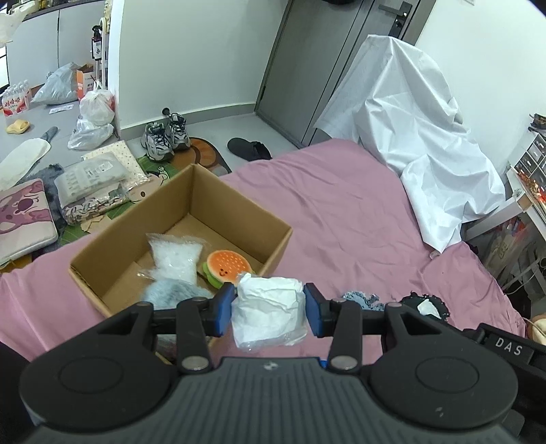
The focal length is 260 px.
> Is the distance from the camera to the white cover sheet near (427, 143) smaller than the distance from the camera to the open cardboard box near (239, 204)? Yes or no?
no
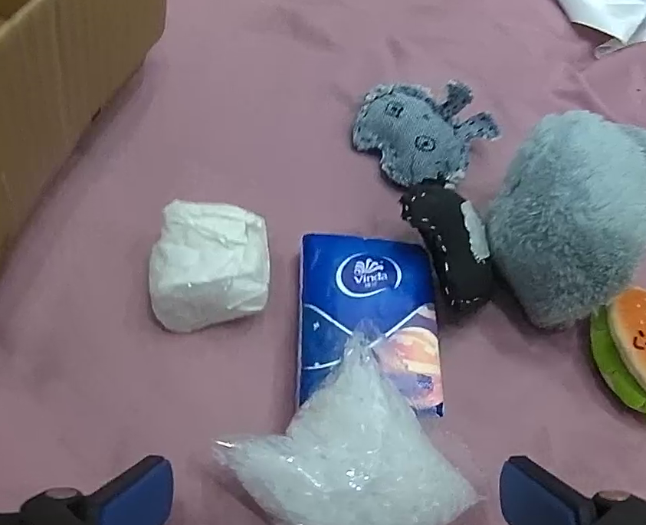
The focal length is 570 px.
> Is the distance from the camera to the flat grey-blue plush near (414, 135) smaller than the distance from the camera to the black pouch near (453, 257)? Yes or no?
no
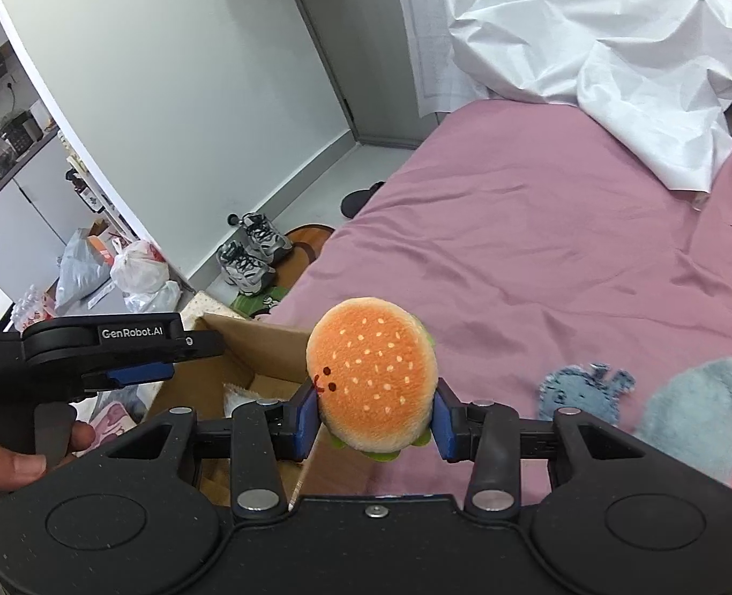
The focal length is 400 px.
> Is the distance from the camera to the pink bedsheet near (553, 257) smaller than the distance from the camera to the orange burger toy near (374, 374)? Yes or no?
no
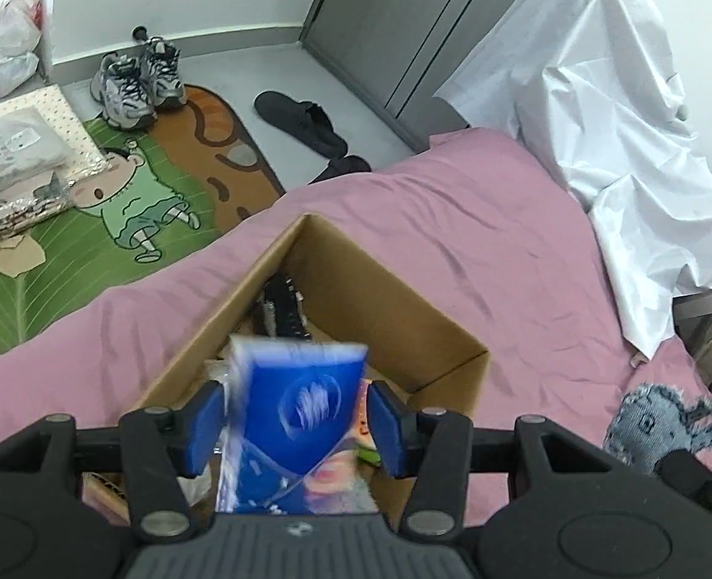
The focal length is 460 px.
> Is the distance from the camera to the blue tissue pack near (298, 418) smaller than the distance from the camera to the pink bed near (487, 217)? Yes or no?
yes
